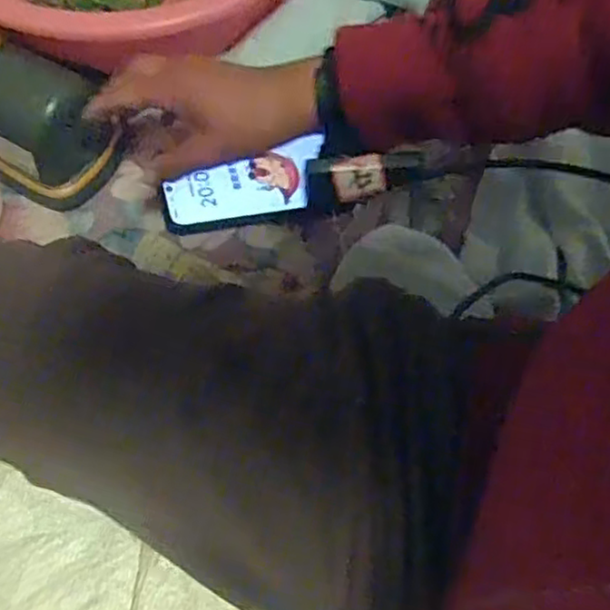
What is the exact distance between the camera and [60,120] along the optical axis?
490 millimetres

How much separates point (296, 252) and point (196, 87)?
0.551 ft

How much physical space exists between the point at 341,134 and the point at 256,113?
0.05 m

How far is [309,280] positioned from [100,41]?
0.765 feet

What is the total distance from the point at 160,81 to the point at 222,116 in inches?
1.95

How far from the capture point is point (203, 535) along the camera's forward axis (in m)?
0.34

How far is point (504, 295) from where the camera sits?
0.51 metres

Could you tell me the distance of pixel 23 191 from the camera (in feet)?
1.74

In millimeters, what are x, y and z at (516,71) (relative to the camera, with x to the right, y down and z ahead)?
(101, -115, 364)

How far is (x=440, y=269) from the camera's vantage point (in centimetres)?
51.6

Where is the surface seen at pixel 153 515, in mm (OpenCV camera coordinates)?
(-78, 107, 336)

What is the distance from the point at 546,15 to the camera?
0.35m

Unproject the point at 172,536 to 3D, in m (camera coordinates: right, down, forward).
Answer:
(-0.069, 0.119, 0.338)

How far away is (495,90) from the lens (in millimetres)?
375

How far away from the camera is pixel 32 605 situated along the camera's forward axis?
399 millimetres

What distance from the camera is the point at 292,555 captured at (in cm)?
33.8
